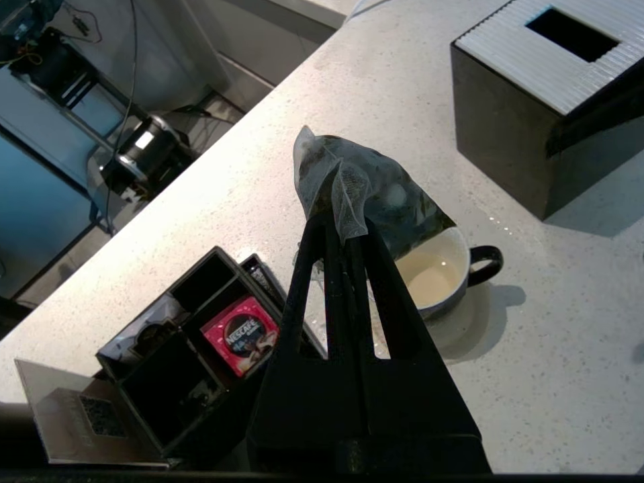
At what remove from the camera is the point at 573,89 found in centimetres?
34.0

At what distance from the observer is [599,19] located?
1.182 ft

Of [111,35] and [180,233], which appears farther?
[111,35]

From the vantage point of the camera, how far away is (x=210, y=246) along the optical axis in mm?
574

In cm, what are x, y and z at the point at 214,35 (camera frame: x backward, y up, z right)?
(-128.0, 60.2, -31.3)

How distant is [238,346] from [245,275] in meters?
0.07

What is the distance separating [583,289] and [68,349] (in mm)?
603

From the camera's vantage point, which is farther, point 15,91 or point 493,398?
point 15,91

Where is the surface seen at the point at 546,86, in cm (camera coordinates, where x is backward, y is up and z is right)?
(-34.7, 11.9, 17.4)

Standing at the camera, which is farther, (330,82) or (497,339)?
(330,82)

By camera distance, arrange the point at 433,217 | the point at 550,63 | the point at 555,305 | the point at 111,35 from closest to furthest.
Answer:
the point at 433,217, the point at 550,63, the point at 555,305, the point at 111,35

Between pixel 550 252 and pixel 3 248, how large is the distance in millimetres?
2016

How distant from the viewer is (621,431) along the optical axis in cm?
36.9

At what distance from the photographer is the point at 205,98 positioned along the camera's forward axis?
1.84 m

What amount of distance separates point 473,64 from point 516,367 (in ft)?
0.90

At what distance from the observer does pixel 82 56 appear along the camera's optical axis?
4.160 ft

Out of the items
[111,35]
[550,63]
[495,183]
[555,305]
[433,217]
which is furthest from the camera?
[111,35]

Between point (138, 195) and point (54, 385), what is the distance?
135.4 cm

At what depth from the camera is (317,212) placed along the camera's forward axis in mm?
122

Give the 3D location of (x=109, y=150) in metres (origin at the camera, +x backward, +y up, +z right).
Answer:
(-1.349, 0.283, -0.663)

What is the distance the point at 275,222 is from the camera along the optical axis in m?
0.56

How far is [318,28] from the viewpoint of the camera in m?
0.79

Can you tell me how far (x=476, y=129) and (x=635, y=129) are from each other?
137 mm
